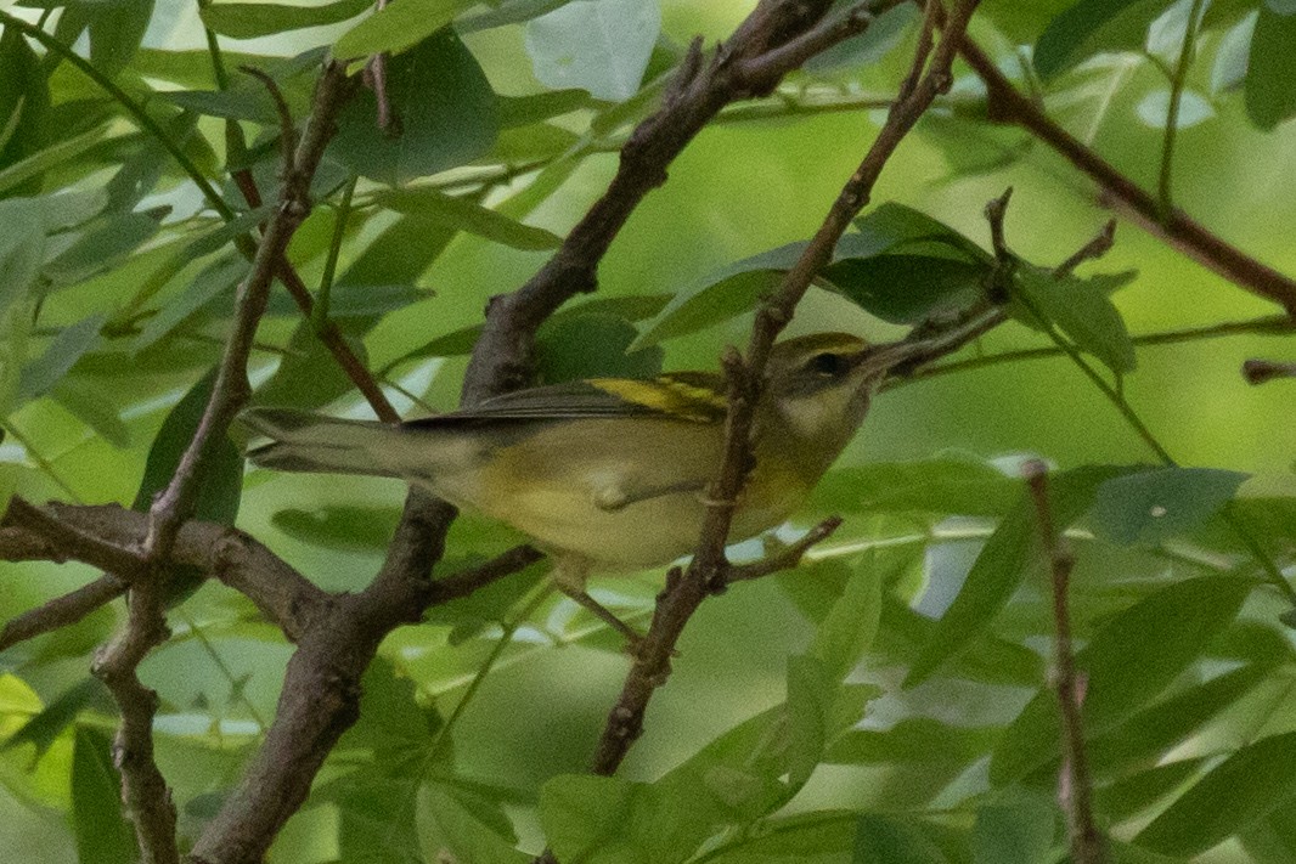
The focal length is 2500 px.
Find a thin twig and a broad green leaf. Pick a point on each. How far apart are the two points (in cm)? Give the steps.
Thin twig: at (249, 316), depth ~ 36.9 cm
Broad green leaf: at (845, 267), depth ~ 38.3 cm
Gap in the image plane ~ 9.0 cm
Depth gap = 38.3 - 36.9 = 1.4 cm
Total distance = sqrt(gap in the image plane**2 + depth gap**2) = sqrt(9.0**2 + 1.4**2) = 9.1 cm
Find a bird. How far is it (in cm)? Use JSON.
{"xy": [608, 452], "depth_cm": 48.0}
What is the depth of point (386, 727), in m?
0.420
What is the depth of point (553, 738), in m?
0.512
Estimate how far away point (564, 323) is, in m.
0.446
